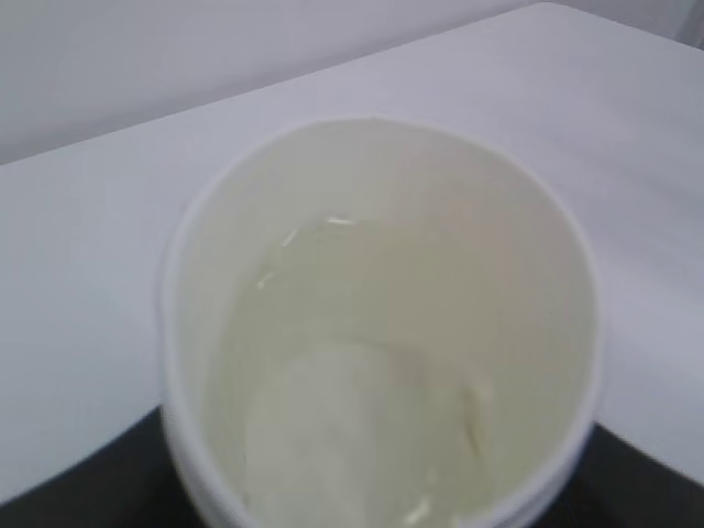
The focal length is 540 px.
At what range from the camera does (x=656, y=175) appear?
430mm

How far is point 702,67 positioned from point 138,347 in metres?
0.677

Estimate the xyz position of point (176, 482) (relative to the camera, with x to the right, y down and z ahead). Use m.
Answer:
(-0.023, 0.031, 0.073)

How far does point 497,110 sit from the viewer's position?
48.3 cm

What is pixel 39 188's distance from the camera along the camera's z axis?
0.328 metres

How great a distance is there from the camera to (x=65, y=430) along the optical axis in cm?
21.4

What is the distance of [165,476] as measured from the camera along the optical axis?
0.072m

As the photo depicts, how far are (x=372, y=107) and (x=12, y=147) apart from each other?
0.266m

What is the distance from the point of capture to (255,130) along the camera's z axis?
408mm

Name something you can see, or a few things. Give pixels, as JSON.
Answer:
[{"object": "cup", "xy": [380, 331]}]

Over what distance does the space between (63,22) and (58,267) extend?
0.509 ft

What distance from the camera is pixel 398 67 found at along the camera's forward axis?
0.535m

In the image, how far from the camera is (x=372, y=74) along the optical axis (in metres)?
0.513

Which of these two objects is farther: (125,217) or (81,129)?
(81,129)

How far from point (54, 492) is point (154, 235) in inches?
9.94

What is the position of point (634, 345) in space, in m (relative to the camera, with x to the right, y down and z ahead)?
(0.146, 0.052, 0.283)

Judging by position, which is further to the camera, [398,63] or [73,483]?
[398,63]
